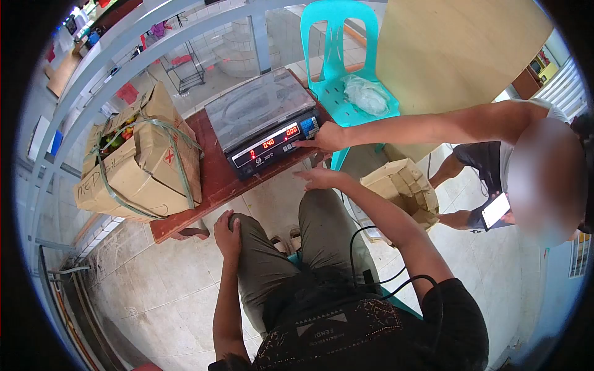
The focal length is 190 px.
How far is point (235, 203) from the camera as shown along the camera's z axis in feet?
3.41

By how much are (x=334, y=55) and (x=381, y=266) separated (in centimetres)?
115.7

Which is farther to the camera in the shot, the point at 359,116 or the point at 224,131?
the point at 359,116

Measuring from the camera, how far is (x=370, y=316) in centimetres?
21.8

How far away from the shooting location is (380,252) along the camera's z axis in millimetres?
980

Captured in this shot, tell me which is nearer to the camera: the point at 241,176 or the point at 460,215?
the point at 241,176

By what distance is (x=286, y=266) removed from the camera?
0.52 metres

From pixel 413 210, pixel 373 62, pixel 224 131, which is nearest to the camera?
pixel 224 131

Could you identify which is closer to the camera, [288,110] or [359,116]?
[288,110]

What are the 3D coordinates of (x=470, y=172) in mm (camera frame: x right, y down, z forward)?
(1401, -78, 1151)

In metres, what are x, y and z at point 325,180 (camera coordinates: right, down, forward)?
(0.049, -0.003, 0.463)

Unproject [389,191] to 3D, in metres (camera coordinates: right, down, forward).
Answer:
(0.502, 0.055, 1.060)

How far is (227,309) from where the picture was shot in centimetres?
34.7

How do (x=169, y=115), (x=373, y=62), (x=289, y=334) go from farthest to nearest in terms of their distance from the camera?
(x=373, y=62)
(x=169, y=115)
(x=289, y=334)

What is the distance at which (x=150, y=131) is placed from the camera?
0.33m

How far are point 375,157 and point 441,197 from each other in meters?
0.59

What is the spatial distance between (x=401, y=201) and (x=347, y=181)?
783 millimetres

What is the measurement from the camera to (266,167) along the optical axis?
0.63 metres

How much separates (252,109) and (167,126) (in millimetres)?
293

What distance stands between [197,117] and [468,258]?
1952 millimetres

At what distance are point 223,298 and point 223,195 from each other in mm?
355

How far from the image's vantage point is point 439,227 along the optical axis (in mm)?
1067

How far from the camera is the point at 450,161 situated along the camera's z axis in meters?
0.74
